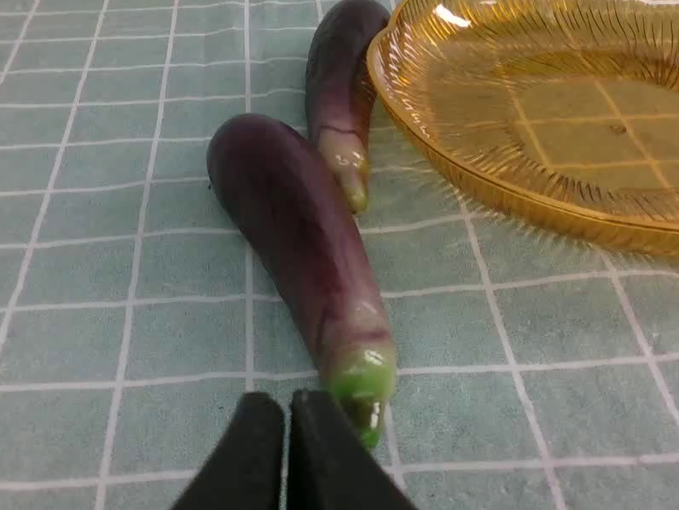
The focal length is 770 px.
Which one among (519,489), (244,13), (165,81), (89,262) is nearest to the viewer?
(519,489)

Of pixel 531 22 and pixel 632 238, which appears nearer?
pixel 632 238

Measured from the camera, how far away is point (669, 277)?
1.027ft

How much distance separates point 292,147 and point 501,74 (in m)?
0.168

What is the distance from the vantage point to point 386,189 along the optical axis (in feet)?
1.170

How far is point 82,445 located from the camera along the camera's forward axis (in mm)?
251

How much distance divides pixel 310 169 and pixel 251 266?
4.9 cm

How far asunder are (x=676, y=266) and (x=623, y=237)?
0.104 feet

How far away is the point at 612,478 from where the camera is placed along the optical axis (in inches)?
9.85

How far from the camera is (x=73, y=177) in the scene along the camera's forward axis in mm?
362

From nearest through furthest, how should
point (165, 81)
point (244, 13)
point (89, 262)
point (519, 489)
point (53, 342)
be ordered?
1. point (519, 489)
2. point (53, 342)
3. point (89, 262)
4. point (165, 81)
5. point (244, 13)

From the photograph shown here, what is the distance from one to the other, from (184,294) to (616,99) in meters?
0.250

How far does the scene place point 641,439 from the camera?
261 mm

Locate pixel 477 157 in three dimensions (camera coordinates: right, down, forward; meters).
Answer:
(0.065, -0.046, 0.372)

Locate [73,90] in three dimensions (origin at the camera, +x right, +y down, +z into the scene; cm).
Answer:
(-14.9, -9.3, 42.3)

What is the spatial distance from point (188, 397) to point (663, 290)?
184mm

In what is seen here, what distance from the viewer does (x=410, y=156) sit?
0.373 metres

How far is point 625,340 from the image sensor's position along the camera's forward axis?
0.291 meters

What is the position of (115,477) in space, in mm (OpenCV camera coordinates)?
(-72, 72, 243)

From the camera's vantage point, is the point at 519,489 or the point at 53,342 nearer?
the point at 519,489

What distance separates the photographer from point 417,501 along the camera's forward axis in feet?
0.795

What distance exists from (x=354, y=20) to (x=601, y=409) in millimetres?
226
